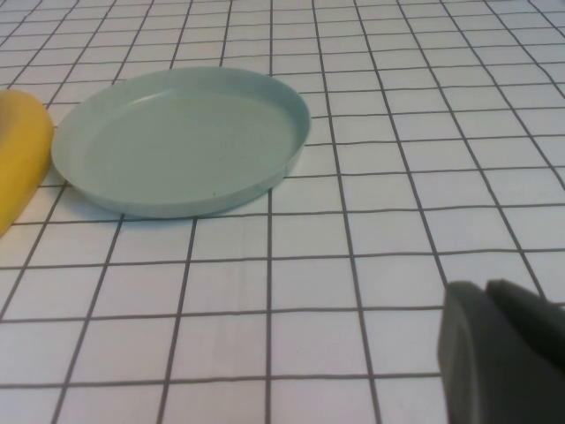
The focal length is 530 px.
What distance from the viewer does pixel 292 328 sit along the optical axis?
0.288m

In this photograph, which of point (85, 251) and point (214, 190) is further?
point (214, 190)

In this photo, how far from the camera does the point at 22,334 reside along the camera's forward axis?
0.964ft

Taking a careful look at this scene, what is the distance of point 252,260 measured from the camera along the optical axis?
0.330 metres

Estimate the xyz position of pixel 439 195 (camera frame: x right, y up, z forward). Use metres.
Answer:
(0.109, 0.019, 0.369)

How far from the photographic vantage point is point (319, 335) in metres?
0.284

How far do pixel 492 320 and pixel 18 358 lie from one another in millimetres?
260

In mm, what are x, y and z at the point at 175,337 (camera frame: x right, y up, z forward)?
(-57, -61, 287)

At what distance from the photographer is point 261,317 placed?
0.968 feet

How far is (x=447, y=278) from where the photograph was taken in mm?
312

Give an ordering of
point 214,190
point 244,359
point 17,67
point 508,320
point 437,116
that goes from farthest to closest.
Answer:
point 17,67 > point 437,116 > point 214,190 > point 244,359 > point 508,320

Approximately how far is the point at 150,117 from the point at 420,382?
0.320 m

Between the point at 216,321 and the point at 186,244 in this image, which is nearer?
the point at 216,321

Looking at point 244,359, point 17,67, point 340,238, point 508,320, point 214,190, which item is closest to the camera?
point 508,320

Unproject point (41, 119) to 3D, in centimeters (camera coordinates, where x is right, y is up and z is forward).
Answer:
(-18.3, 7.9, 41.3)

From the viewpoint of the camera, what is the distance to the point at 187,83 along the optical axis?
1.616 feet

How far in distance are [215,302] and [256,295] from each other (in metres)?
0.023

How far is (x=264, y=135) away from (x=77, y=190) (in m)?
0.149

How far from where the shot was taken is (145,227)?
358mm

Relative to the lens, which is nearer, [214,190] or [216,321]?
[216,321]

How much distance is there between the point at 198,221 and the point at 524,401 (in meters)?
0.305

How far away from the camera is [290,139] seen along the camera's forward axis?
1.399 feet

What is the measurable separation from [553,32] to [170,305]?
505 mm
